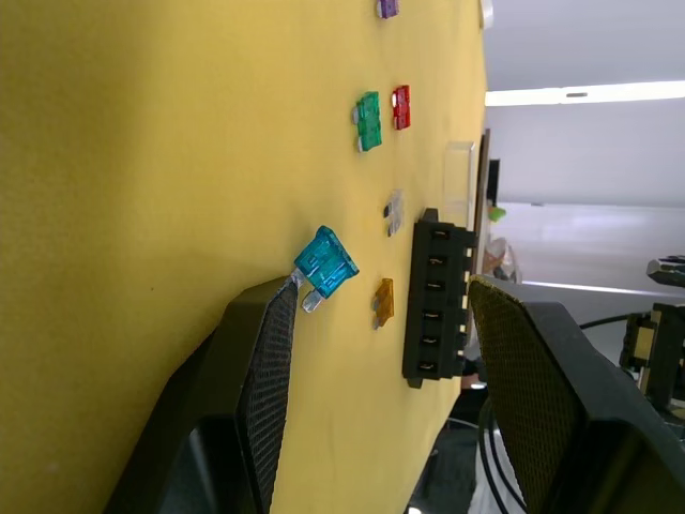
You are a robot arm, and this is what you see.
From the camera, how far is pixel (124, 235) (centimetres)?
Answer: 6.3 cm
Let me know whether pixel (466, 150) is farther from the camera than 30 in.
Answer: no
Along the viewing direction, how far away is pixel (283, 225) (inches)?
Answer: 4.1 in
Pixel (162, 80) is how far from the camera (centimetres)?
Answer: 6.6 cm
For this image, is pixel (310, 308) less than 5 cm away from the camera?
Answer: no
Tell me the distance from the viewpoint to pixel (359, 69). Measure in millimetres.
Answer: 145 mm
